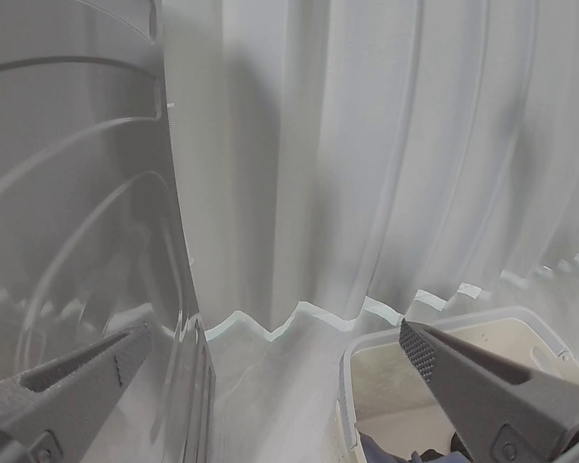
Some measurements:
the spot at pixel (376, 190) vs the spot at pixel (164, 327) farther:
The spot at pixel (376, 190).
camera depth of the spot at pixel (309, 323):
791mm.
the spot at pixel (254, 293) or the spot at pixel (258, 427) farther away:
The spot at pixel (254, 293).
